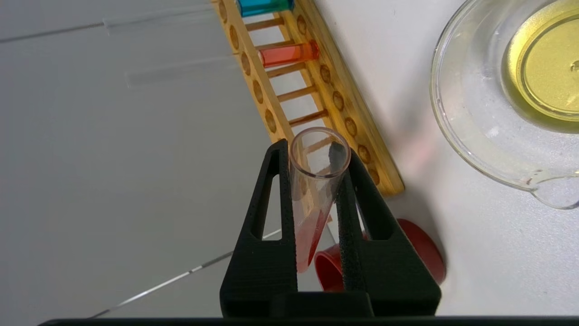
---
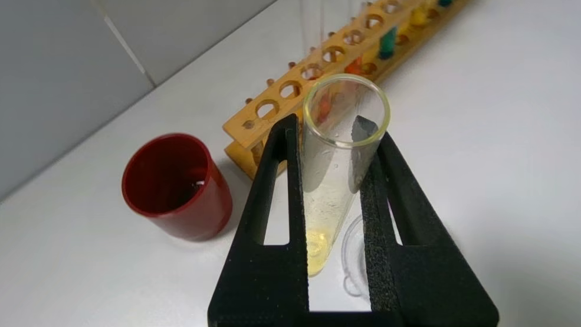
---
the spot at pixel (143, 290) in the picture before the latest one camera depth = 38.2 centimetres
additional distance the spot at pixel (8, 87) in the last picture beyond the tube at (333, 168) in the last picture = 27.7 centimetres
